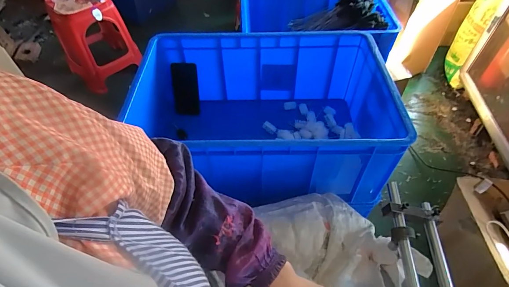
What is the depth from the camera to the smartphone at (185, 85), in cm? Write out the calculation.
Edge pixels: (182, 62), (188, 115)
Actual span parallel to the image plane ≈ 17.1 cm
Apparent span = √((188 - 182)² + (115 - 62)²) = 53 px
Focal length ≈ 300 px
Depth = focal length × actual span / apparent span = 300 × 17.1 / 53 = 96.8 cm
